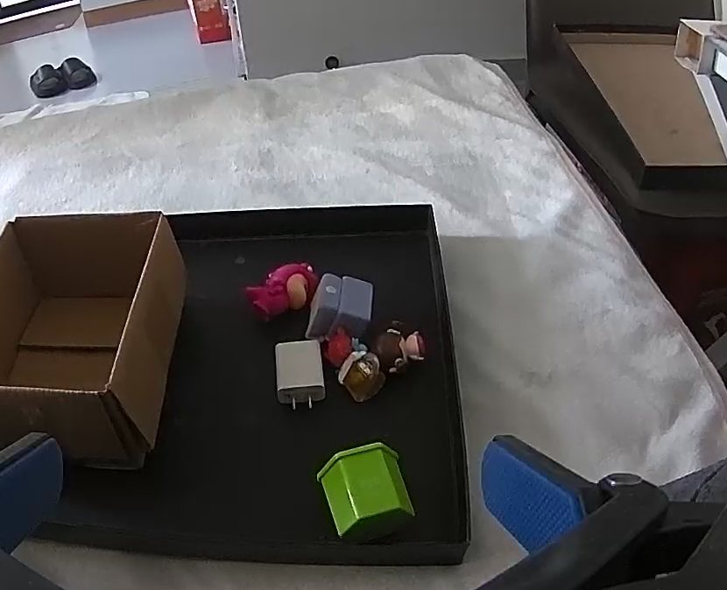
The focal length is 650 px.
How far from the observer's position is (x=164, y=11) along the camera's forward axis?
2.746 m

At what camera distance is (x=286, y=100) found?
0.903m

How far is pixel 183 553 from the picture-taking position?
39.8 centimetres

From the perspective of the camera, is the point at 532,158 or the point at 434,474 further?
the point at 532,158

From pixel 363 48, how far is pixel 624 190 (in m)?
1.354

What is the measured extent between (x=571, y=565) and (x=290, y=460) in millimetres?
403

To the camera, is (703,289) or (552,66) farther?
(552,66)

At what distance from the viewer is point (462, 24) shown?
186.8 cm

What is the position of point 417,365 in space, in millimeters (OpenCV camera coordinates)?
(44, 56, 517)

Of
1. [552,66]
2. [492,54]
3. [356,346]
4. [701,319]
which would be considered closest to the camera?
[356,346]

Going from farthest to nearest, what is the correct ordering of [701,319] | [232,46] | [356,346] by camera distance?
[232,46], [701,319], [356,346]

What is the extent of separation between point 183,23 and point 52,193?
215.5 cm

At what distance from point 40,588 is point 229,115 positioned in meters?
0.891

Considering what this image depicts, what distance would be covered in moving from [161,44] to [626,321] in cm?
239.8

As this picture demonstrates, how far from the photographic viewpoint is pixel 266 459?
17.94 inches

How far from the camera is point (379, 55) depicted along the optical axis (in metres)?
1.909

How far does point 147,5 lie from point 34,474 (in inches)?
122.44

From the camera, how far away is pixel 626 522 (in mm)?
79

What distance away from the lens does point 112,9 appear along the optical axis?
2.712 m

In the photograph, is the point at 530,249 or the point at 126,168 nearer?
the point at 530,249

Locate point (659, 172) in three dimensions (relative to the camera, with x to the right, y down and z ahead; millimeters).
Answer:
(347, -138, 692)

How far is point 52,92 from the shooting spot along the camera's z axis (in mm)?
2125

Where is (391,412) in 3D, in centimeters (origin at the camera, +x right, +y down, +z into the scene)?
(2.2, 8.8, 48.6)
